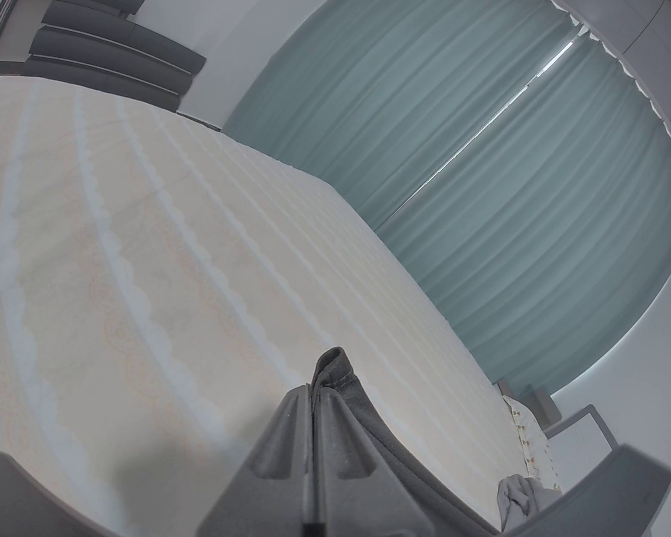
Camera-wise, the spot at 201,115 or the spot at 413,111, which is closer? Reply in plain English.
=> That would be the spot at 413,111.
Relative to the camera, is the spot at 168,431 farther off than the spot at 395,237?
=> no
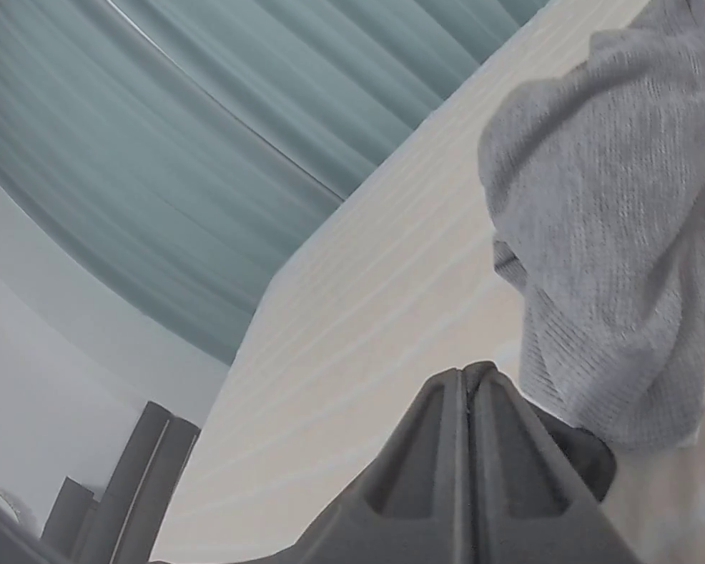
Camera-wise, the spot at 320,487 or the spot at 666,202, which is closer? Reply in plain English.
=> That would be the spot at 666,202.
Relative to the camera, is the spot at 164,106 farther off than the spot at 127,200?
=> no
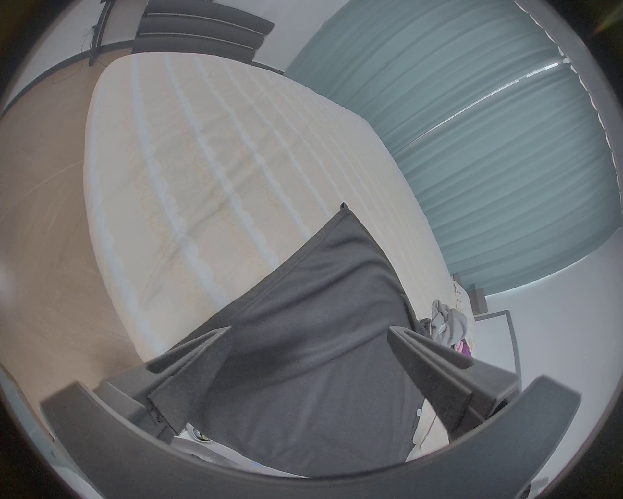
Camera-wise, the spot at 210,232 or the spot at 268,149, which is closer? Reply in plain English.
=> That would be the spot at 210,232.
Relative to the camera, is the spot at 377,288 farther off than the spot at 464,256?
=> no
